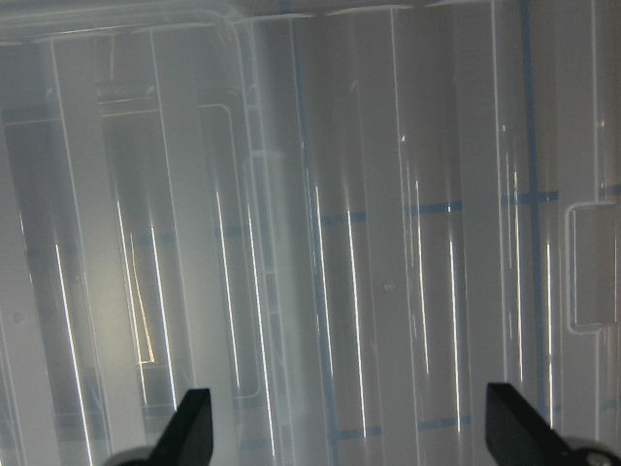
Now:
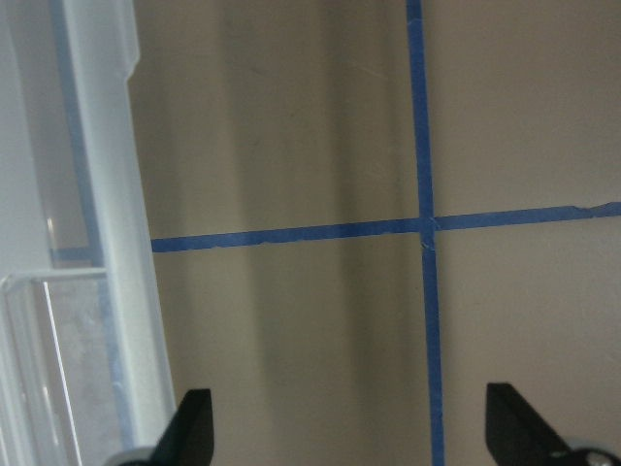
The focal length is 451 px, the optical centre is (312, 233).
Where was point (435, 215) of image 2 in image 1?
[538, 191]
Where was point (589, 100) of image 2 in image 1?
out of view
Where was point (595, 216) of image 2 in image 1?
out of view
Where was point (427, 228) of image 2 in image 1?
[533, 201]
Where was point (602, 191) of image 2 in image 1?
out of view
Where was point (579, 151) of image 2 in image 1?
out of view
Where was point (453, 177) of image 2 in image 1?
[550, 166]
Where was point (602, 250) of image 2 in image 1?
out of view
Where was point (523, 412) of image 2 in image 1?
on the gripper
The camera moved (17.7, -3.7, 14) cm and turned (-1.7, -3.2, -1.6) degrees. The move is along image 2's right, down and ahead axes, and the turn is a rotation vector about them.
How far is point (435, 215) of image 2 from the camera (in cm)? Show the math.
Same point in image 1: (538, 191)
Lens distortion: small
Without the rotation = (538, 191) rotated by (1.7, 3.2, 1.6) degrees = (573, 183)
Parallax in x = 573 - 435 = 138 px
Pixels from centre = 573 - 312 = 261 px
Depth = (focal length * move right - pixels from centre * move ahead) / parallax = (451 * 17.7 - 261 * 14) / 138 = (7982.7 - 3654) / 138 = 4328.7 / 138 = 31.4 cm
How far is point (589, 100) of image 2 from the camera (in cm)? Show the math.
Same point in image 1: out of view, so can't triangulate
Estimated depth ≈ 30.1 cm
